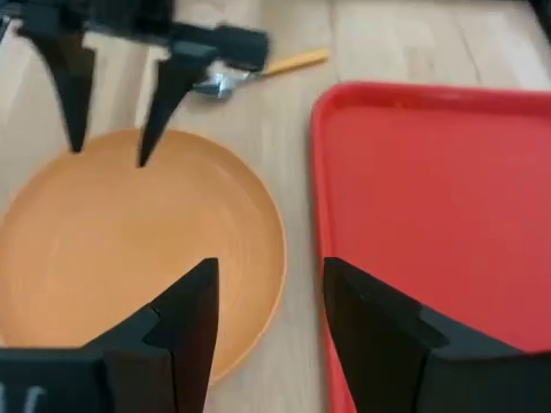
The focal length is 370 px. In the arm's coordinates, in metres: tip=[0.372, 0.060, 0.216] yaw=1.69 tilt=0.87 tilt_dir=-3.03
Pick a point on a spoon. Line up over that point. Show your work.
Spoon: at (295, 62)
Where the gripper would land: (246, 357)
Gap right in the image ≈ 0.065 m
Gap up in the image ≈ 0.331 m
Image right, in the arm's axes = (cos(yaw), sin(yaw)) = (cos(1.69), sin(1.69)) = (-0.119, 0.993)
Image up, in the arm's axes = (-sin(yaw), cos(yaw)) = (-0.993, -0.119)
Move = gap right × image right + gap up × image up = 0.065 × (-0.119, 0.993) + 0.331 × (-0.993, -0.119) = (-0.336, 0.025) m
New position = tip + move = (0.372, 0.060) + (-0.336, 0.025) = (0.036, 0.085) m
Length of the move = √((-0.336)² + 0.025²) = 0.337 m
Lined up already (within 0.02 m)? 0.337 ≥ 0.02, so no
